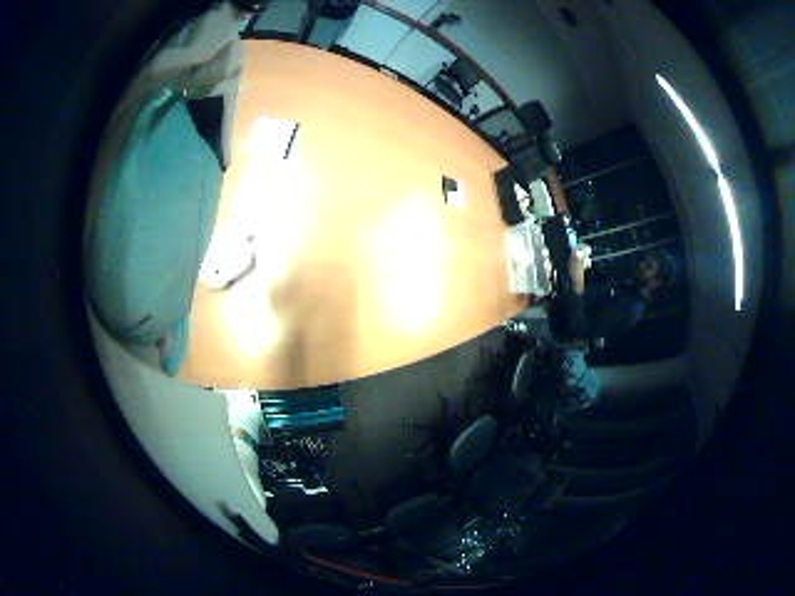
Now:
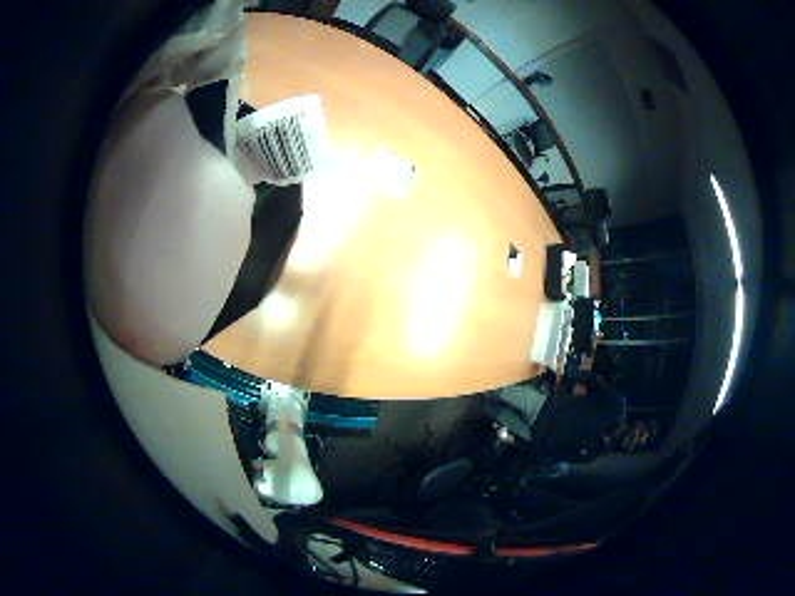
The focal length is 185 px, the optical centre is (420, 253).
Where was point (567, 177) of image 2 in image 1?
[504, 109]
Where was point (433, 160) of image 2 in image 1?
[323, 111]
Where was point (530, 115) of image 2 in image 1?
[447, 57]
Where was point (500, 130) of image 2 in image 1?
[422, 81]
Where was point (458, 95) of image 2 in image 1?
[367, 59]
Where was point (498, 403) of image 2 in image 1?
[500, 347]
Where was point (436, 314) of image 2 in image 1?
[365, 267]
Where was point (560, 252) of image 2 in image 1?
[508, 175]
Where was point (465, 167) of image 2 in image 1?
[366, 109]
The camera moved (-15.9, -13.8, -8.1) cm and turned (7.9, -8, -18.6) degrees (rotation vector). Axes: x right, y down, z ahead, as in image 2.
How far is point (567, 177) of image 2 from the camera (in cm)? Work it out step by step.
Match in image 1: (504, 109)
Lens distortion: too large to triangulate
Estimated depth ≈ 249.6 cm
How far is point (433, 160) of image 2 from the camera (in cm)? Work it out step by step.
Match in image 1: (323, 111)
Lens distortion: too large to triangulate
Estimated depth ≈ 71.3 cm
